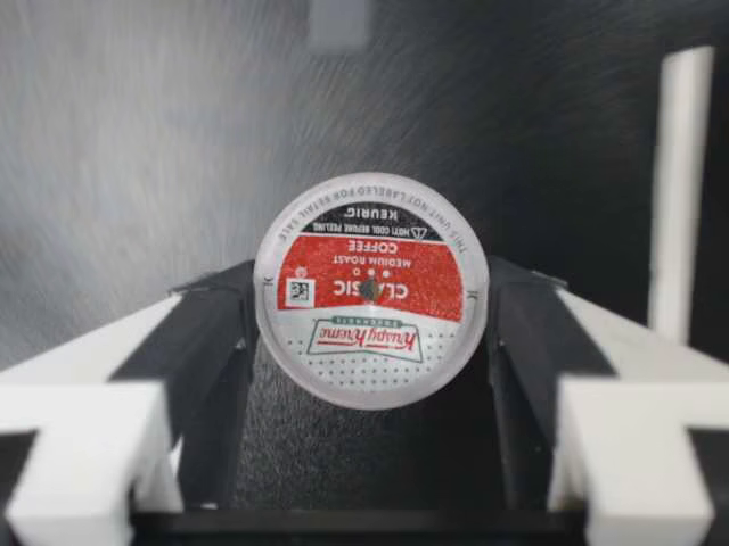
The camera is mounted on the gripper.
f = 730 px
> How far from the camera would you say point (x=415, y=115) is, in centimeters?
About 22.3 cm from the camera.
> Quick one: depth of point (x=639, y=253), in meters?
0.217 m, roughly.
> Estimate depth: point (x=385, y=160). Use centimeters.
22.5 cm, roughly.
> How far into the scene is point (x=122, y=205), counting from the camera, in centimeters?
I'd estimate 23.4 cm.
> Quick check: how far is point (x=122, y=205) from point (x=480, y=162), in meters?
Just about 0.115 m.
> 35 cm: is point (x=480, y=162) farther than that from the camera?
No.
